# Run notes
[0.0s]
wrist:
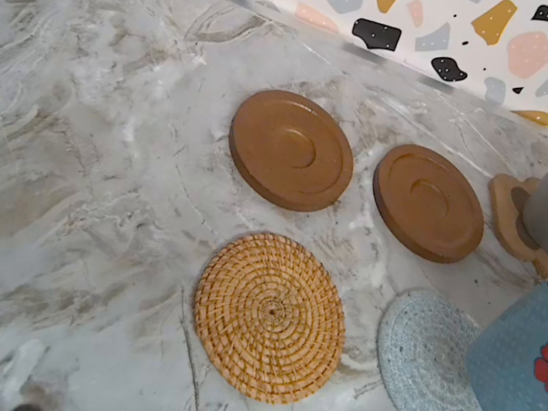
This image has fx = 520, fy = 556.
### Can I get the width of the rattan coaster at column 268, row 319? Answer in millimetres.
103

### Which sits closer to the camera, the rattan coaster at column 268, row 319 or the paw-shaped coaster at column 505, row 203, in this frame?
rattan coaster

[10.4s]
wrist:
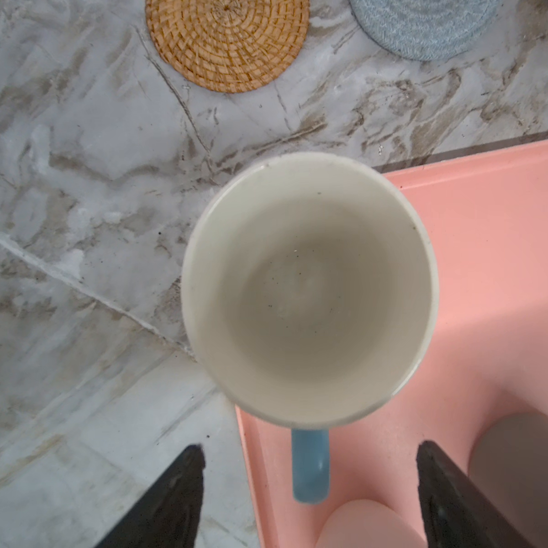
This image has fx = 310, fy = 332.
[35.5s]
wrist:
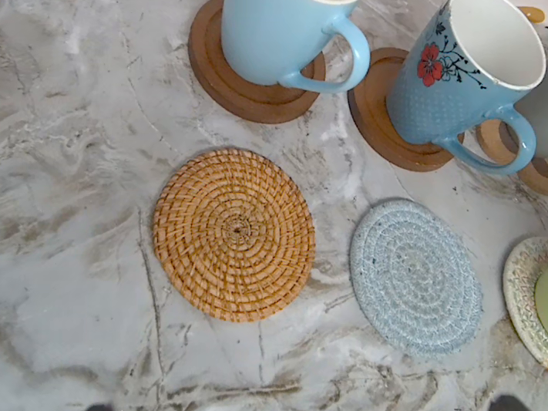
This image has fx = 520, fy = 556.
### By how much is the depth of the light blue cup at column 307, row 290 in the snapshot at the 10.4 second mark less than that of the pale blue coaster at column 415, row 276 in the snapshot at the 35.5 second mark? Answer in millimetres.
174

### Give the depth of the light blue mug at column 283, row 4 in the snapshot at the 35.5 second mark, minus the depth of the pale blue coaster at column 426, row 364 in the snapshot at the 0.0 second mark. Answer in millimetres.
-68

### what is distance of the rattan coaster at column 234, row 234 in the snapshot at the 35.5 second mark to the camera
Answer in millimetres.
331

